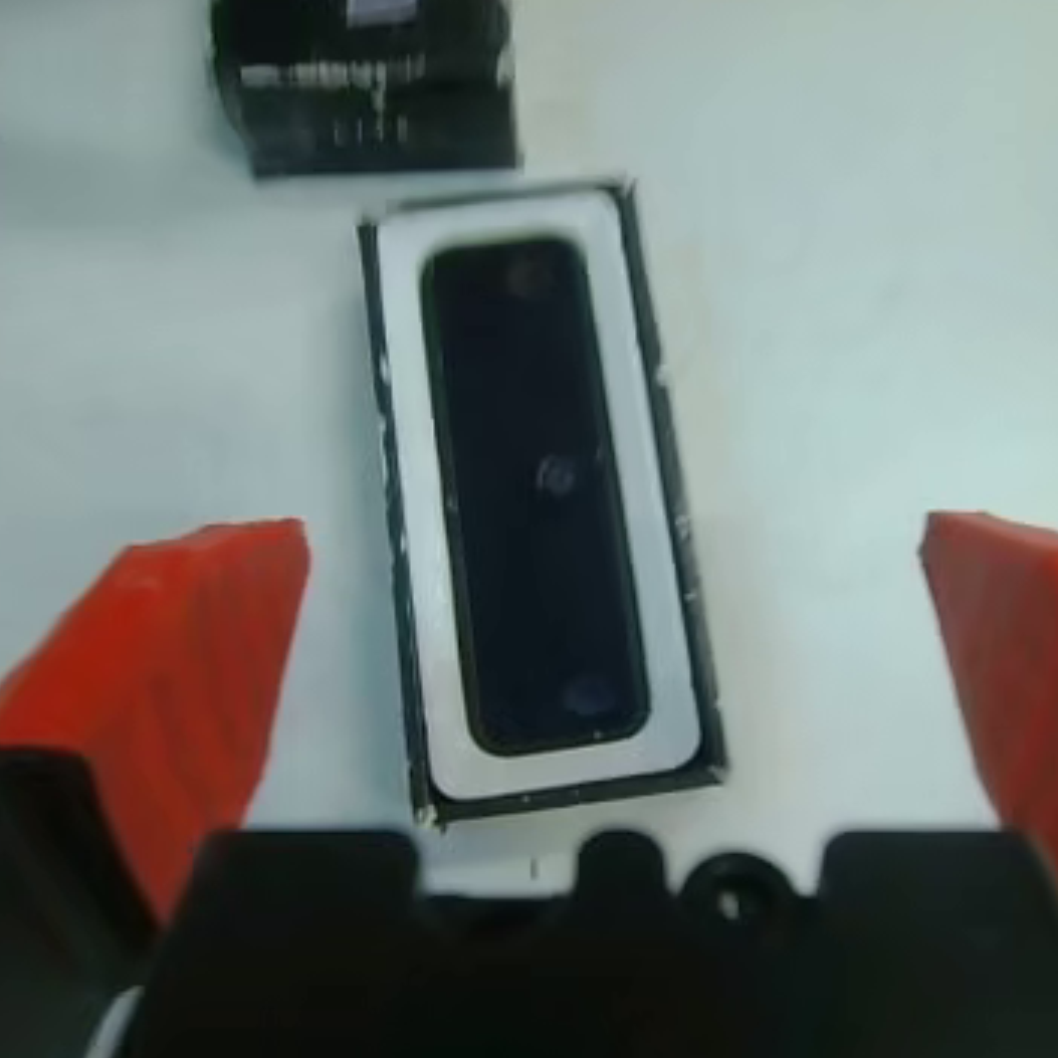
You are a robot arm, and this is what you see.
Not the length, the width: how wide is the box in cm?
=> 4.7
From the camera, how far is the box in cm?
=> 14.4
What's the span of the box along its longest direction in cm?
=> 10.3
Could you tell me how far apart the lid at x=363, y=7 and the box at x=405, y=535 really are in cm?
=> 9.5
